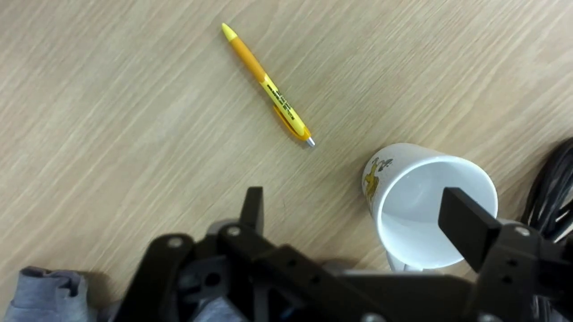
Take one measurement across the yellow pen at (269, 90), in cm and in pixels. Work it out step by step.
Actual size ≈ 13.5 cm
Opposite edges: (221, 26), (311, 146)
Size in the image = √((311 - 221)² + (146 - 26)²) = 150 px
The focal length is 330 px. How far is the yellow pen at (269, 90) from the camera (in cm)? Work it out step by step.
Distance from the camera = focal length · actual size / size in the image = 330 · 13.5 / 150 = 29.7 cm
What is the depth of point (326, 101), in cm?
31.2
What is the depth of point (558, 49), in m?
0.307
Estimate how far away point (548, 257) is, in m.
0.111
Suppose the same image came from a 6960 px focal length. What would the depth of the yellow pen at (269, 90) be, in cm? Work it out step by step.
Distance from the camera = focal length · actual size / size in the image = 6960 · 13.5 / 150 = 626.4 cm
